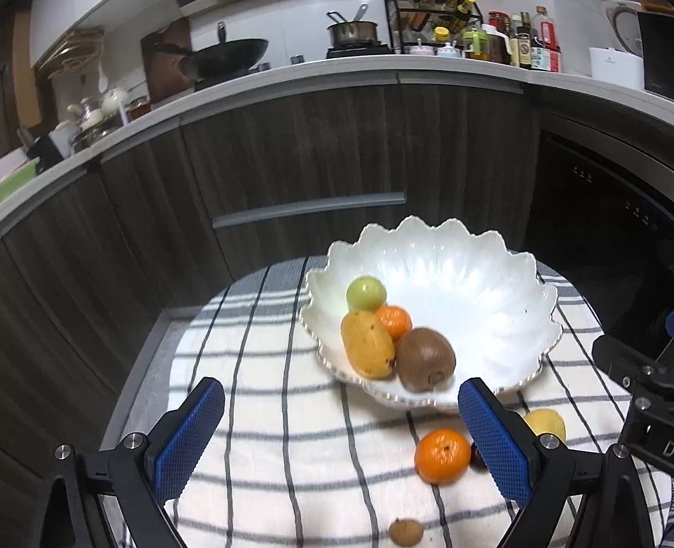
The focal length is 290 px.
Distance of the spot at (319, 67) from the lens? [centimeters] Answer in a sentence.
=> In camera coordinates, the spot at (319, 67) has a depth of 57.5 centimeters.
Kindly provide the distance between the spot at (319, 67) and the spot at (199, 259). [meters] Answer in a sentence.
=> The estimated distance from the spot at (199, 259) to the spot at (319, 67) is 0.714 meters.
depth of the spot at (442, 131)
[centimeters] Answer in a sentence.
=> The depth of the spot at (442, 131) is 68.0 centimeters.
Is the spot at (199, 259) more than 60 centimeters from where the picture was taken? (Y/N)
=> Y
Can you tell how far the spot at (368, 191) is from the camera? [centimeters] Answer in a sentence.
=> From the viewpoint of this photo, the spot at (368, 191) is 79.9 centimeters away.
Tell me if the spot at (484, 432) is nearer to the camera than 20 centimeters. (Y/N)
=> Y
